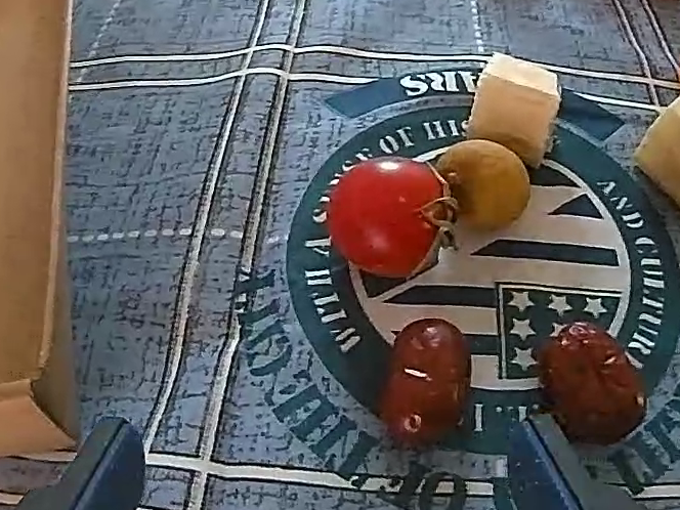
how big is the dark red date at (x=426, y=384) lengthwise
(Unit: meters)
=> ~0.031 m.
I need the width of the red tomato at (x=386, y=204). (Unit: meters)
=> ~0.030 m.
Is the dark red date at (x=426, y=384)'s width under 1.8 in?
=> Yes.
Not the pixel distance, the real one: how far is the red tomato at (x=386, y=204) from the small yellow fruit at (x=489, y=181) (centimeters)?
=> ~3.3 cm.
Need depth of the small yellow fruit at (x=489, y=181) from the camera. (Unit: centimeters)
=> ~16.9 cm.
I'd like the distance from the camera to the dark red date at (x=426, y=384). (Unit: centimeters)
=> ~14.2 cm.
